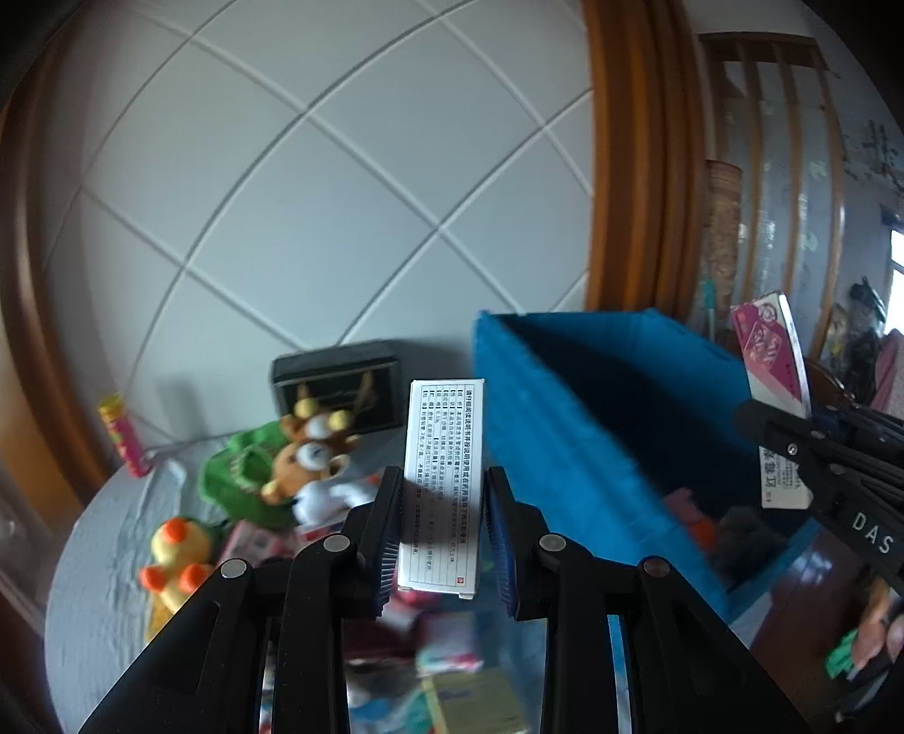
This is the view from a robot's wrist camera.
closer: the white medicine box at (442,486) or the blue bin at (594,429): The white medicine box
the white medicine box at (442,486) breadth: 2.5 cm
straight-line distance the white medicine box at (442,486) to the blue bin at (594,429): 22.6 cm
